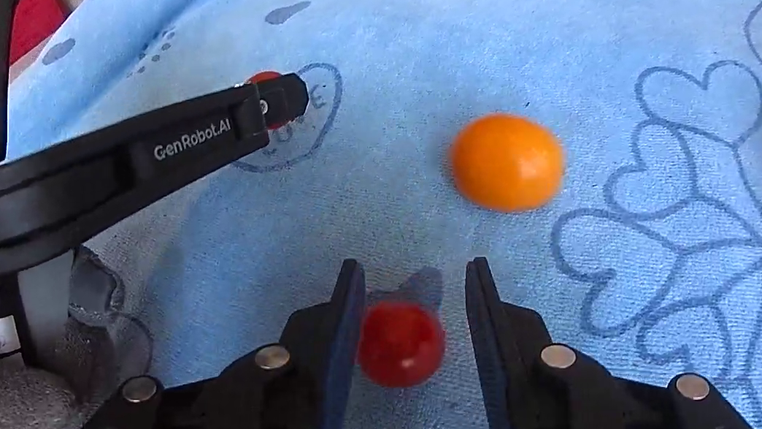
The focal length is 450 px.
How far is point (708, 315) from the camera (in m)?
0.12
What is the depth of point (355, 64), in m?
0.25
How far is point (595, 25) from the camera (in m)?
0.24
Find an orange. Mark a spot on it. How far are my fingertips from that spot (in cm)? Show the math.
Where the fingertips would meet: at (419, 280), depth ≈ 12.9 cm
Orange: at (507, 161), depth ≈ 15.6 cm
Ahead = object depth − fingertip depth = 15.6 − 12.9 = 2.7 cm
Right of the fingertips ≈ 3.1 cm
Down from the fingertips ≈ -3.5 cm
Total distance = √(ahead² + right² + down²) = √(2.7² + 3.1² + (-3.5)²) = 5.4 cm
